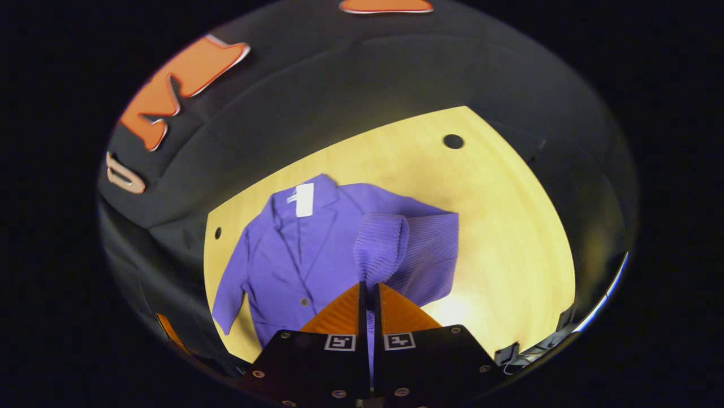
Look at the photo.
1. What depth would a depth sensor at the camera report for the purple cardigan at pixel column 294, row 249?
I'd estimate 373 millimetres.
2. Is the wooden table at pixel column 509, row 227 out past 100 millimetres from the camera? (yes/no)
Yes
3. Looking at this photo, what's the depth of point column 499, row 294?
The depth is 222 millimetres.
